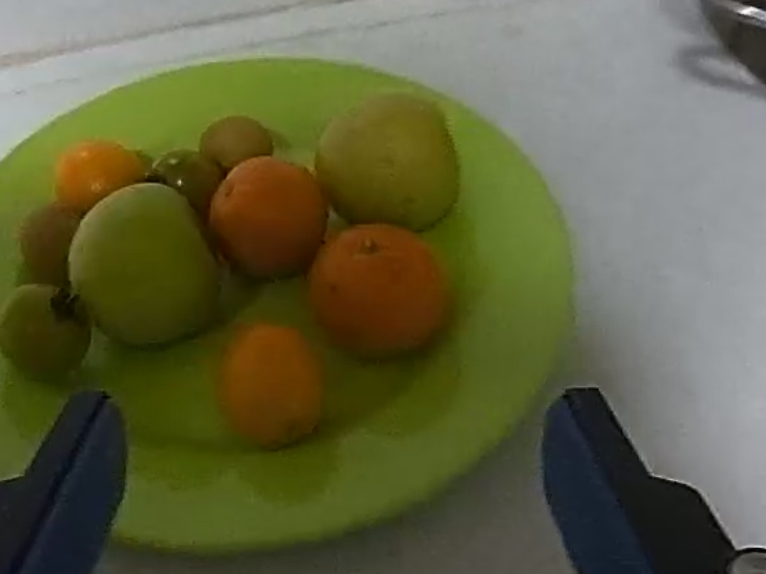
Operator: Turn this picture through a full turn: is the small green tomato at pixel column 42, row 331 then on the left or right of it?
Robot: left
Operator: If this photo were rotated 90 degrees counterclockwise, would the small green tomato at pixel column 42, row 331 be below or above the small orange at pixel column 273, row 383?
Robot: below
